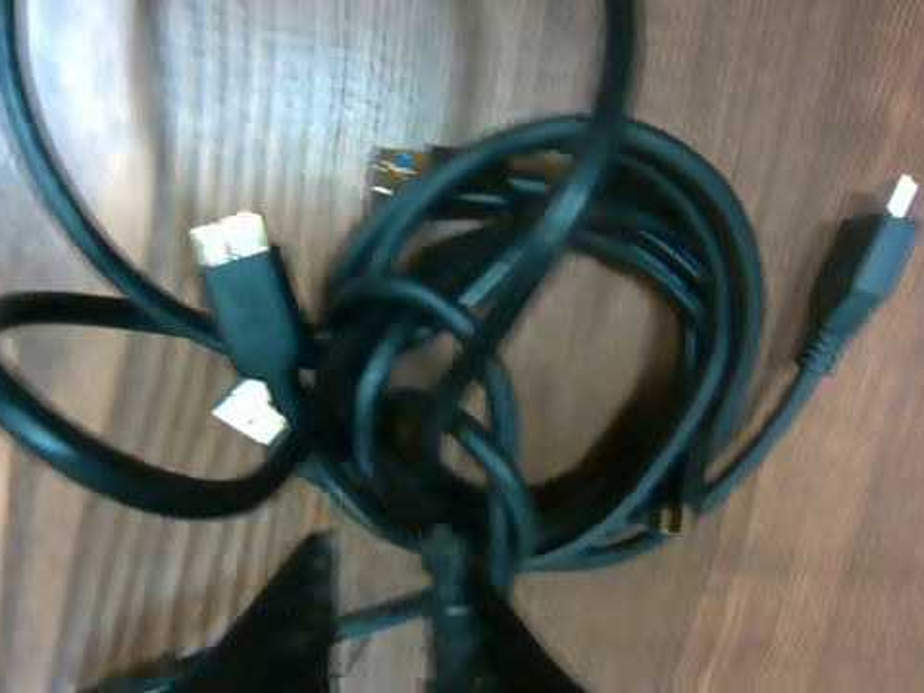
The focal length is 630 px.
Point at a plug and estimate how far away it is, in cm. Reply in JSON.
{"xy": [872, 249], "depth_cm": 16.4}
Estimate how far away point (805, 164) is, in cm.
17.1
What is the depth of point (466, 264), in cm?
13.1
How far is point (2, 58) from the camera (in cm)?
13.1
